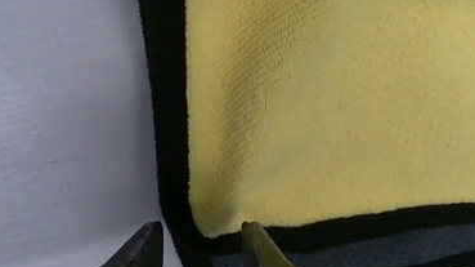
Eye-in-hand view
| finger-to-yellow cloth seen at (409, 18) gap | 4 in. |
